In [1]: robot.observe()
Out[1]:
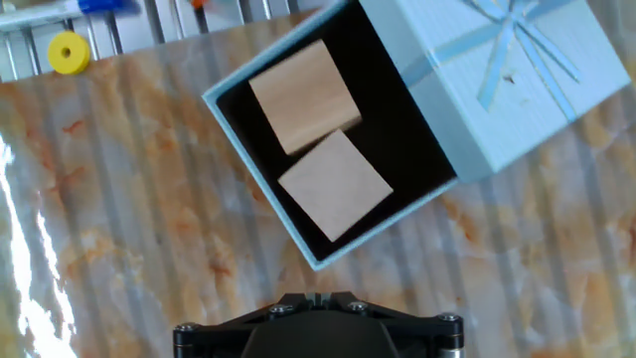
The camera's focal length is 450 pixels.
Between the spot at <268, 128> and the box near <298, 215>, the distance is 0.067 metres.
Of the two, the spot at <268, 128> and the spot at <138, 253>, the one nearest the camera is the spot at <268, 128>.
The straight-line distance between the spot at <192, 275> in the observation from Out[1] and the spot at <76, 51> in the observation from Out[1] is 0.219 metres.
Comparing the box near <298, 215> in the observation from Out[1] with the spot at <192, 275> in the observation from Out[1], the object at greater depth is the spot at <192, 275> in the observation from Out[1].
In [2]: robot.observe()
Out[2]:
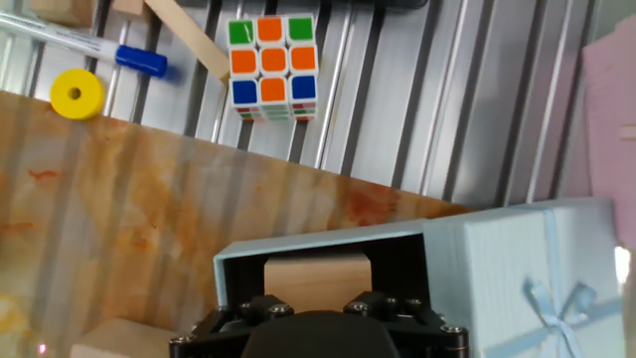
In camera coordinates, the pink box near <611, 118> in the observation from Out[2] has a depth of 0.310 metres.
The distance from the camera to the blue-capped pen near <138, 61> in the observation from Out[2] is 0.313 metres.
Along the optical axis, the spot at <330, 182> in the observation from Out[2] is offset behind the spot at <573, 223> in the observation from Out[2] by 0.048 metres.
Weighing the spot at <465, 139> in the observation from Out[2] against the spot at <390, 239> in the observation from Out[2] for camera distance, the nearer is the spot at <390, 239> in the observation from Out[2].
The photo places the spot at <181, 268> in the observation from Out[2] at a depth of 0.330 metres.
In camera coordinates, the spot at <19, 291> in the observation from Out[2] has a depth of 0.325 metres.
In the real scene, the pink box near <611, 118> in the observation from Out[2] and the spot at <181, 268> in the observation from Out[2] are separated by 0.322 metres, point to point.
